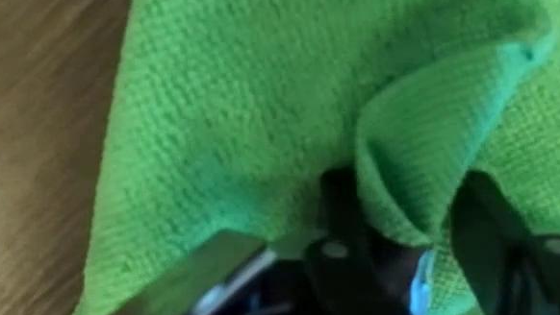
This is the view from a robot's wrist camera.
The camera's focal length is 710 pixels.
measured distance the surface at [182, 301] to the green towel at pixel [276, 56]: 58 mm
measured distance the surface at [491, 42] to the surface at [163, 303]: 82 mm
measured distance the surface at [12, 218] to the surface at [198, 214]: 49 mm
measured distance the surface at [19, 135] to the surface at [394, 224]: 86 mm
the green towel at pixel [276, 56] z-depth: 146 mm
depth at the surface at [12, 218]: 172 mm
